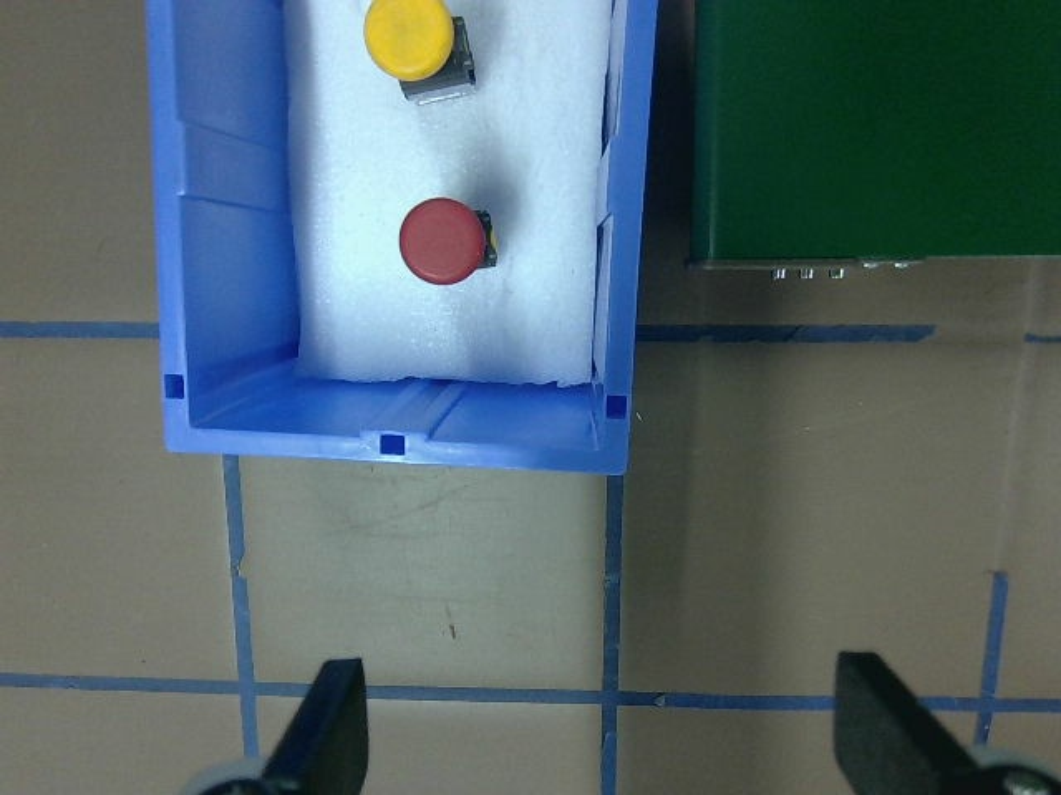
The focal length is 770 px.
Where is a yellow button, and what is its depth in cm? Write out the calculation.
Pixel: (406, 32)
Edges: (365, 40), (453, 40)
Apparent size = 453 - 365 = 88 px
Actual size ≈ 3.7 cm
Distance = focal length · actual size / apparent size = 770 · 3.7 / 88 = 32.4 cm
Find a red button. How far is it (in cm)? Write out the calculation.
Pixel: (443, 239)
Edges: (419, 206), (467, 278)
Apparent size = √((467 - 419)² + (278 - 206)²) = 87 px
Actual size ≈ 3.7 cm
Distance = focal length · actual size / apparent size = 770 · 3.7 / 87 = 32.7 cm
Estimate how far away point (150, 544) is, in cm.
49.3
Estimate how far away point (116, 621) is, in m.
0.505
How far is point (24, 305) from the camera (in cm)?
46.7
